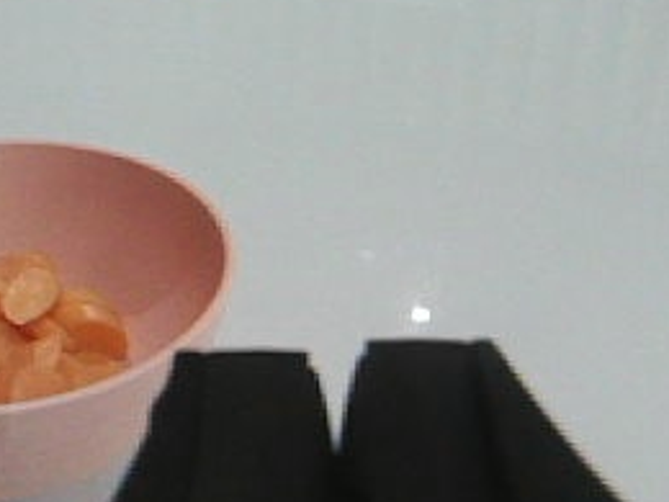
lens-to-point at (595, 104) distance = 60.9 cm
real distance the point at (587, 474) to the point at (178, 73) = 52.0 cm
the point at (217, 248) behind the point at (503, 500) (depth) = 28.5 cm
